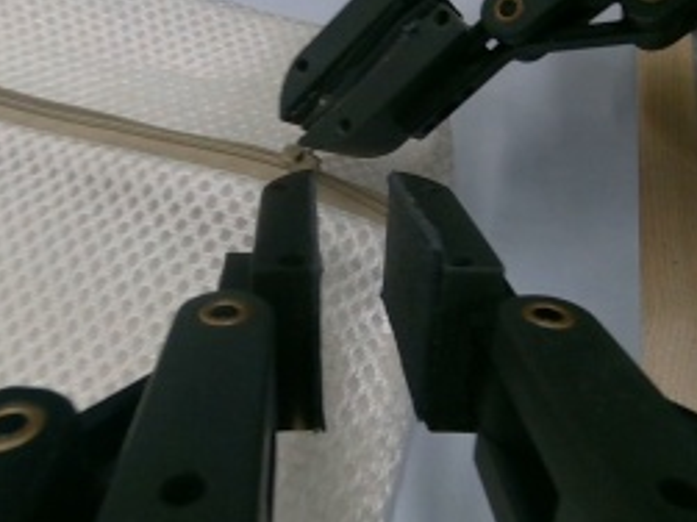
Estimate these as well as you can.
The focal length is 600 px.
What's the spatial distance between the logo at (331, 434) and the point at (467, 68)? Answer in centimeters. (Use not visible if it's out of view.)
not visible
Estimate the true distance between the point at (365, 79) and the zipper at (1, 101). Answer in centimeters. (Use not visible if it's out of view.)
The distance is about 10 cm.
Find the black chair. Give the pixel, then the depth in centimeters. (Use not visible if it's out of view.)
not visible
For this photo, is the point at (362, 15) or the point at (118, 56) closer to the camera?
Closer: the point at (362, 15)
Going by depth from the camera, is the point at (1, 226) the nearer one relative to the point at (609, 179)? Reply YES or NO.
YES
